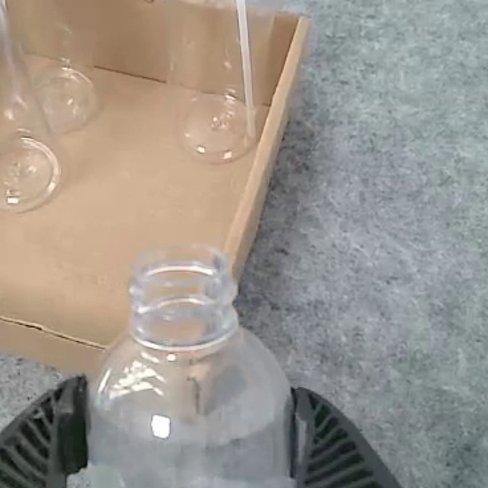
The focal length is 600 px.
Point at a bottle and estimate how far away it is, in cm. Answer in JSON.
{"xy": [188, 431], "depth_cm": 12.7}
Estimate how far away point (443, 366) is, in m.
0.237
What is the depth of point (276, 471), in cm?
13.3
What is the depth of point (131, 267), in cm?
25.8
